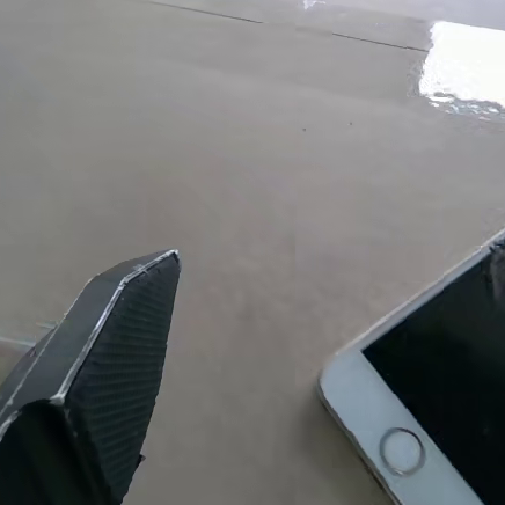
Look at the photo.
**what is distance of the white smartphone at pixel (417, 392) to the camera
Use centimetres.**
Roughly 11.9 cm

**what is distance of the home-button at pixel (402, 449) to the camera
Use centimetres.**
Roughly 11.3 cm

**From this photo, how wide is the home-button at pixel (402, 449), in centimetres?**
Roughly 1.1 cm

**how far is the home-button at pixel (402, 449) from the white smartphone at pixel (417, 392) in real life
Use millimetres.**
Roughly 15 mm

